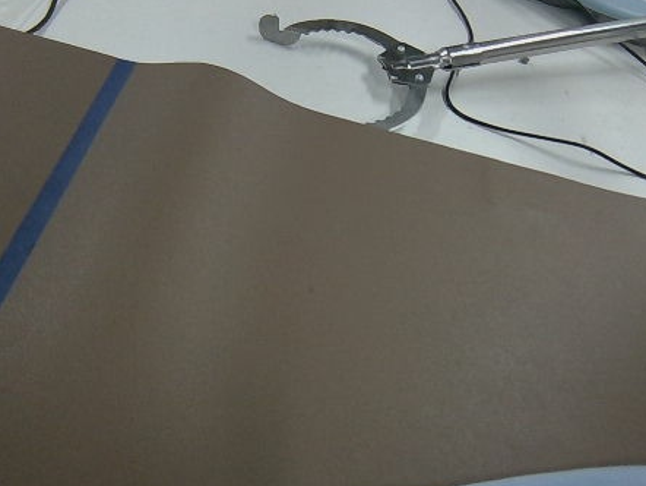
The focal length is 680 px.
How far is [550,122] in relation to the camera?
58.7 centimetres

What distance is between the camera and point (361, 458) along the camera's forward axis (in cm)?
25.4

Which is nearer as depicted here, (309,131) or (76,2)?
(309,131)

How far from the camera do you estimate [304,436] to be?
0.835 feet

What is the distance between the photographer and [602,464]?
0.273 meters

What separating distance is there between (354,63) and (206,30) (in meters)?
0.125

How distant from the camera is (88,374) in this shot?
0.253 metres

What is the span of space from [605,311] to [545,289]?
3.0 centimetres

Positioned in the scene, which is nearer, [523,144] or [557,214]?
[557,214]

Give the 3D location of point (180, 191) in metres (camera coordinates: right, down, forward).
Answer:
(-0.066, -0.024, 0.316)

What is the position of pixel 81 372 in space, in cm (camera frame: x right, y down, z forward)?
(-9.0, 4.8, 25.3)

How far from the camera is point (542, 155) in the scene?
0.557 metres

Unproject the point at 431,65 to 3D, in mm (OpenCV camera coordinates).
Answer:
(88, -144, 557)

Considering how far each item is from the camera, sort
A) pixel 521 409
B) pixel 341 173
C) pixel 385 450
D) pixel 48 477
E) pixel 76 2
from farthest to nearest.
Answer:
pixel 76 2 → pixel 341 173 → pixel 521 409 → pixel 385 450 → pixel 48 477

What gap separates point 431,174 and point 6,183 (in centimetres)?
20.4

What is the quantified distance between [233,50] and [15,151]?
281mm

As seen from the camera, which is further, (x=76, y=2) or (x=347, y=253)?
(x=76, y=2)

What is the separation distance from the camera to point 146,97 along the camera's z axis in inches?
13.75

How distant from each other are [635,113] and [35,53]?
50.7cm

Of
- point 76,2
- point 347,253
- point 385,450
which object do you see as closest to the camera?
point 385,450

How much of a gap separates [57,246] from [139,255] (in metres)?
0.033

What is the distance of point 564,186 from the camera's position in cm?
37.4

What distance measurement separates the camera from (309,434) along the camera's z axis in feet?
0.839
